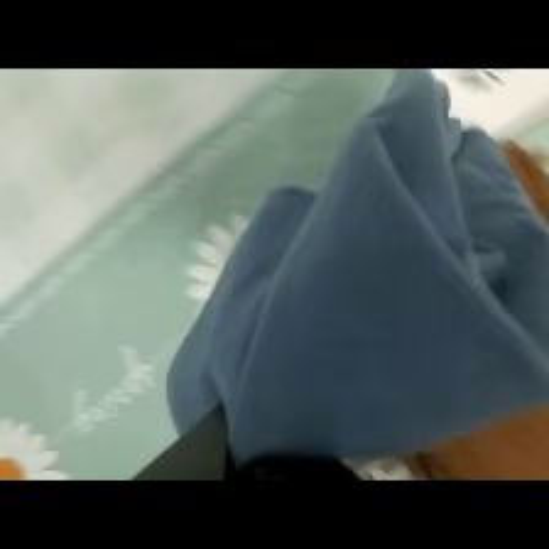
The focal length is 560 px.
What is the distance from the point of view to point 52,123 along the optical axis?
461 mm

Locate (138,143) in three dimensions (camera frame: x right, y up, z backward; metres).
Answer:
(-0.088, 0.143, -0.496)

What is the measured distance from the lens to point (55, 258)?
52.3 centimetres

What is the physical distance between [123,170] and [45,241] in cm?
9.8

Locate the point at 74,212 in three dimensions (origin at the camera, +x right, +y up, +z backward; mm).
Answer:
(-150, 85, -515)

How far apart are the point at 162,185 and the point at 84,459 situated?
27.0 centimetres

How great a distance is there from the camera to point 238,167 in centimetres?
47.6

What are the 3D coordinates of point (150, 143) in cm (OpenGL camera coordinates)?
(-7.7, 14.3, -49.6)

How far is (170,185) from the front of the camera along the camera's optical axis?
49.6 centimetres

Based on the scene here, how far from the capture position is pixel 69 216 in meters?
0.515

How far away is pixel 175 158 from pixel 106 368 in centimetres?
20.4

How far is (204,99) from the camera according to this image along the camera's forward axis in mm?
465

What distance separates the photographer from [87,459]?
1.767 ft

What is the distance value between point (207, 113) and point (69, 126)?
0.114 meters

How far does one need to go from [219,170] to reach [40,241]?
0.581 ft

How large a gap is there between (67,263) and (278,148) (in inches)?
8.76

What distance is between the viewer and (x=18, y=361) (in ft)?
1.779

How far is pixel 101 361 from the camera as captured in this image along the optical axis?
528 mm
